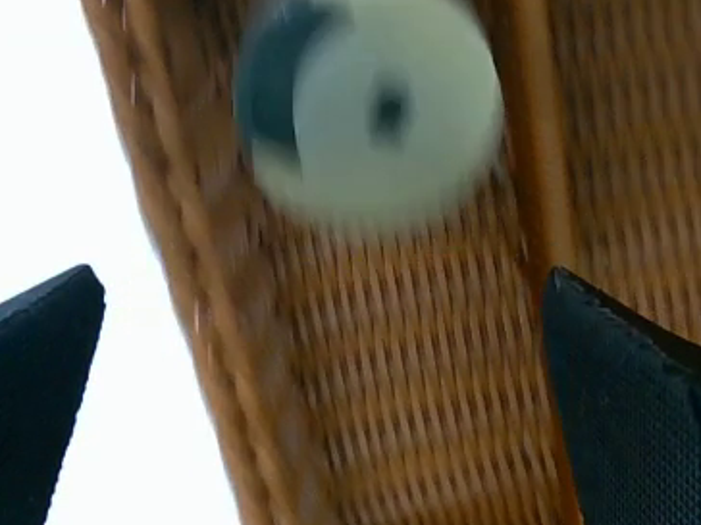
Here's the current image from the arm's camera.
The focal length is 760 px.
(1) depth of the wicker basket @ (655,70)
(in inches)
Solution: 9.2in
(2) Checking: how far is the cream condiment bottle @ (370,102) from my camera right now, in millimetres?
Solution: 131mm
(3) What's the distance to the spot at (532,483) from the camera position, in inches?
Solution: 11.8in
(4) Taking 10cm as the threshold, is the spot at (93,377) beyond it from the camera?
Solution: yes
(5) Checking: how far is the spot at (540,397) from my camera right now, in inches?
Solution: 11.1in
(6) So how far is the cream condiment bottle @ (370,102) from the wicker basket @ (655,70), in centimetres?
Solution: 14.1cm
